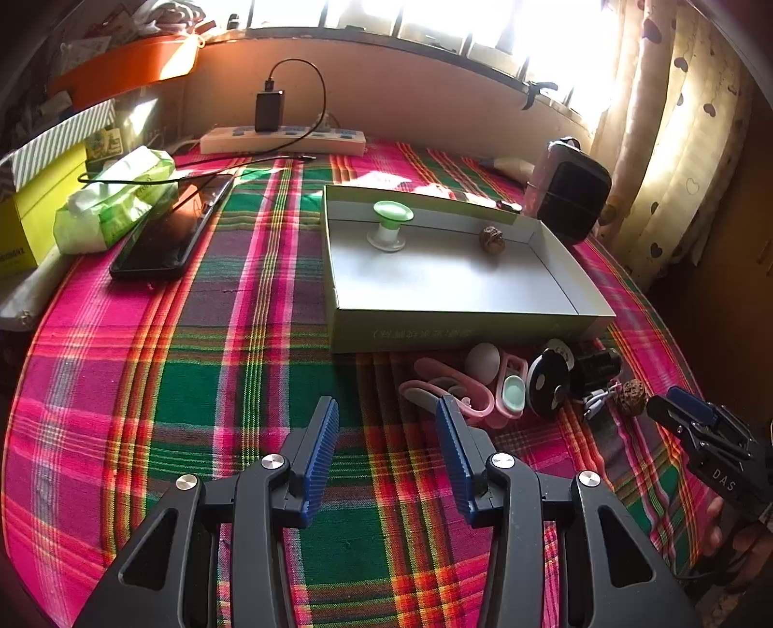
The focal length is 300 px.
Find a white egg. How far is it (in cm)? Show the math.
Position in the image: (481, 363)
Edges: (468, 353), (498, 370)
Span in the image = sqrt((498 - 468)^2 + (370 - 353)^2) = 34 px
Actual span: about 2.0 cm
Distance from the camera = focal length * actual span / span in the image = 300 * 2.0 / 34 = 17.6 cm
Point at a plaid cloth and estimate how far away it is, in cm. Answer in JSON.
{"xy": [143, 384], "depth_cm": 12.3}
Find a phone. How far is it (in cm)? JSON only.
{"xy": [159, 247], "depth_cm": 17.9}
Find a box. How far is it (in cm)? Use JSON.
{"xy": [438, 293], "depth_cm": 21.9}
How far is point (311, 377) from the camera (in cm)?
15.4
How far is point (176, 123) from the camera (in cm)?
34.7
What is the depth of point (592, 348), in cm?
22.6
